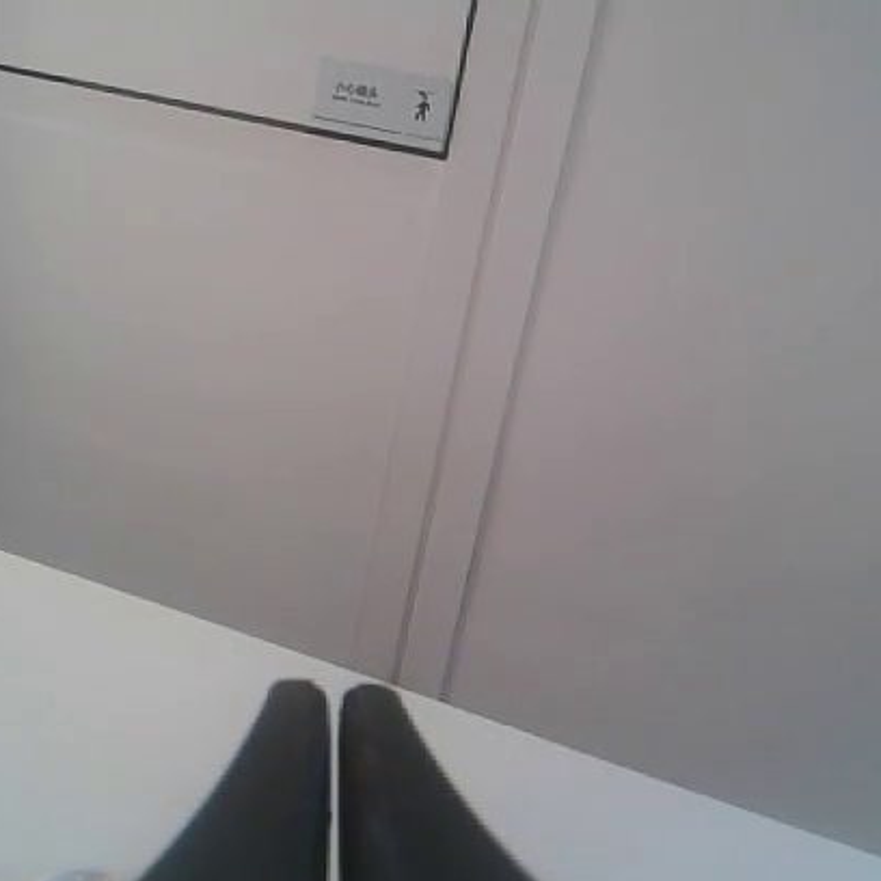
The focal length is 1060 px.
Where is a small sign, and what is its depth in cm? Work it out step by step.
Pixel: (383, 96)
Edge pixels: (316, 92), (450, 117)
Size in the image = √((450 - 316)² + (117 - 92)²) = 136 px
Physical size ≈ 15.9 cm
Distance from the camera = focal length · physical size / size in the image = 1060 · 15.9 / 136 = 123.9 cm
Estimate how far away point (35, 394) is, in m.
1.522
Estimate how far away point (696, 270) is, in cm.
111.7
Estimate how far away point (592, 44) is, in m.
1.089
